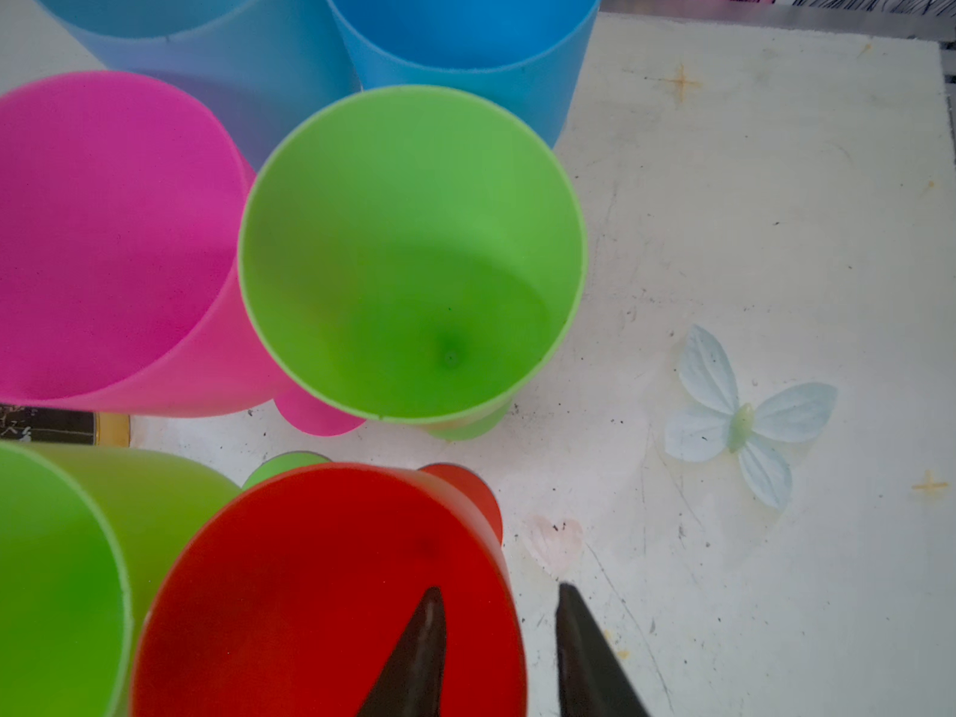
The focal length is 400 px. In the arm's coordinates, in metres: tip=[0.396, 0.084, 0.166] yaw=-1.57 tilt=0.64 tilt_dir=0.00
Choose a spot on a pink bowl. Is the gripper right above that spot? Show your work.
Pink bowl: pixel (92, 178)
Spot straight below the gripper: (495, 513)
Gap right in the picture ≈ -0.122 m
Gap up in the picture ≈ 0.113 m
Picture right, in the arm's axes = (cos(yaw), sin(yaw)) = (cos(-1.57), sin(-1.57)) = (0.001, -1.000)
Picture up, in the arm's axes = (-sin(yaw), cos(yaw)) = (1.000, 0.001)
Move = gap right × picture right + gap up × picture up = -0.122 × (0.001, -1.000) + 0.113 × (1.000, 0.001) = (0.113, 0.122) m
Target = tip + move = (0.396, 0.084) + (0.113, 0.122) = (0.509, 0.206) m
Length of the move = √(0.113² + 0.122²) = 0.166 m
Lined up (within 0.02 m)? 0.166 ≥ 0.02, so no
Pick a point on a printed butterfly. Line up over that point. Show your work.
Printed butterfly: pixel (717, 425)
Spot straight below the gripper: (495, 513)
Gap right in the picture ≈ 0.143 m
Gap up in the picture ≈ 0.049 m
Picture right, in the arm's axes = (cos(yaw), sin(yaw)) = (cos(-1.57), sin(-1.57)) = (0.001, -1.000)
Picture up, in the arm's axes = (-sin(yaw), cos(yaw)) = (1.000, 0.001)
Move = gap right × picture right + gap up × picture up = 0.143 × (0.001, -1.000) + 0.049 × (1.000, 0.001) = (0.049, -0.143) m
Target = tip + move = (0.396, 0.084) + (0.049, -0.143) = (0.445, -0.059) m
Length of the move = √(0.049² + (-0.143)²) = 0.151 m
Lined up before moving (within 0.02 m)? 0.151 ≥ 0.02, so no
